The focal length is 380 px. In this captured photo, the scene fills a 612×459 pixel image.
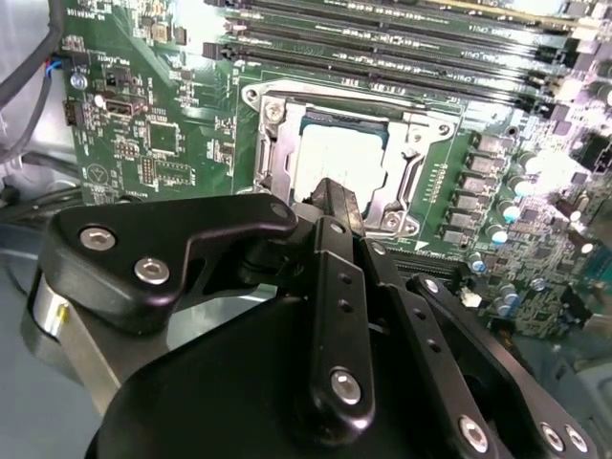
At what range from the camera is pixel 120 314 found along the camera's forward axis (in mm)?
69

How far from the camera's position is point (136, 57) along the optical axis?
7.17 inches

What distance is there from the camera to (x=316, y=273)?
9.4cm

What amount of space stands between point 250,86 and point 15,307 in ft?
0.575

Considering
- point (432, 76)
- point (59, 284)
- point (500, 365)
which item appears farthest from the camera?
point (432, 76)

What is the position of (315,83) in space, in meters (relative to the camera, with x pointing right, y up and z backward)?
(0.005, 0.067, -0.178)

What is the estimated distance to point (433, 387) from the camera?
0.073 meters

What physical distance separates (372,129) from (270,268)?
0.101 m

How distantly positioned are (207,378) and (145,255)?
2.8 cm

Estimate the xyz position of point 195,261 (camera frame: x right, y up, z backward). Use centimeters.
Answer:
(-2.7, -0.9, -9.3)

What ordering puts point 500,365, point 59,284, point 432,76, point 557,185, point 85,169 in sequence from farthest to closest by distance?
point 85,169
point 557,185
point 432,76
point 500,365
point 59,284

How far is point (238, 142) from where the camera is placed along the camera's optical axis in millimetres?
198

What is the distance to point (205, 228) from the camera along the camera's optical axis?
0.092 m

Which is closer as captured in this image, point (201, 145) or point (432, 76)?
point (432, 76)

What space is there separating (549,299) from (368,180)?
13.8cm

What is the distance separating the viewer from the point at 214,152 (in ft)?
0.663

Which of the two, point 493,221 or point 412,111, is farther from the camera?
point 493,221

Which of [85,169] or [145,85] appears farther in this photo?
[85,169]

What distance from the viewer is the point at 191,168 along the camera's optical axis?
0.682 ft

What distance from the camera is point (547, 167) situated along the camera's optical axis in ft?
0.617

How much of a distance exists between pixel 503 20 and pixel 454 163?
0.214 ft

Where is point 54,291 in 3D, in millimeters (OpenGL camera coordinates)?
(-48, -12, -72)

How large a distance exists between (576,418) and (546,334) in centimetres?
6.6
